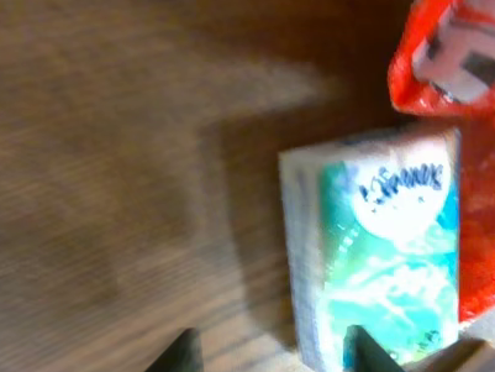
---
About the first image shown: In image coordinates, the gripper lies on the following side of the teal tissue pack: left.
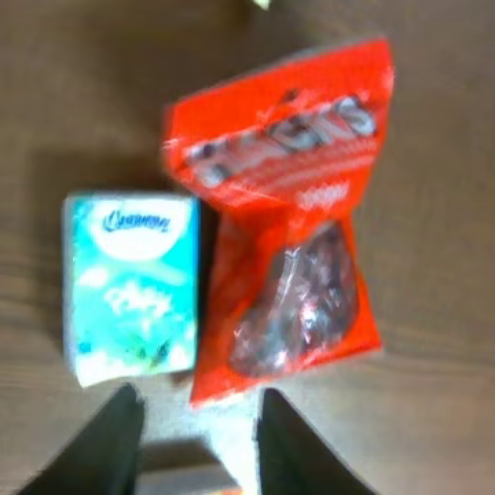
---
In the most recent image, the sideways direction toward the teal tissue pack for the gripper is left.
